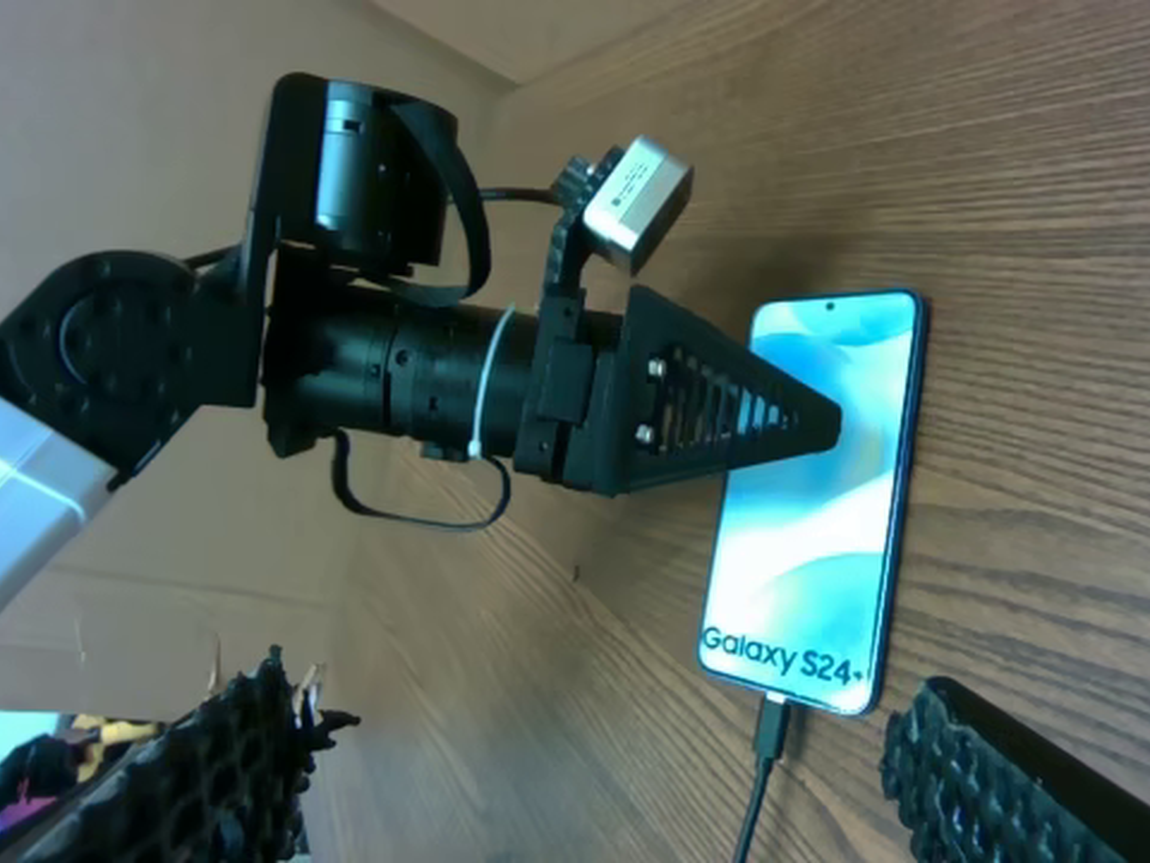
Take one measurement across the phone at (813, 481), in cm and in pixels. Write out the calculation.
True span ≈ 15.9 cm
Edges: (786, 696), (838, 296)
Span in the image = sqrt((838 - 786)^2 + (696 - 296)^2) = 403 px
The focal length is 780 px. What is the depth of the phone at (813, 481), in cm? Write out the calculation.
Depth = focal length * true span / span in the image = 780 * 15.9 / 403 = 30.8 cm
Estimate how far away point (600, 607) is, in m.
0.432
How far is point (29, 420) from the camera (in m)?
0.240
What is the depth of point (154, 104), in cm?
68.1
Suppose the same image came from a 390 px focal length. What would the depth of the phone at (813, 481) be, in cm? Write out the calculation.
Depth = focal length * true span / span in the image = 390 * 15.9 / 403 = 15.4 cm
